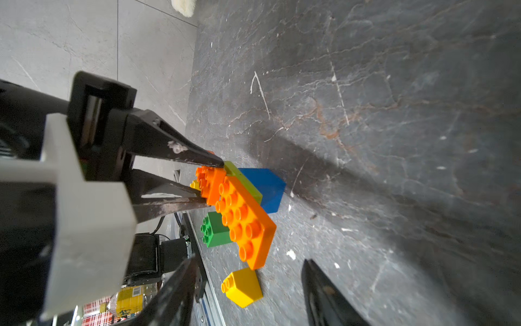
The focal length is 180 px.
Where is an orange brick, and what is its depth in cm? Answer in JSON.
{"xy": [252, 226], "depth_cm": 11.7}
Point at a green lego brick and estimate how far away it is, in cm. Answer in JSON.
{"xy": [216, 232], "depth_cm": 23.6}
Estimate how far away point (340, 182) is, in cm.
13.3
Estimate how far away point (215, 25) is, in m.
0.358
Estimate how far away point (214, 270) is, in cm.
32.9
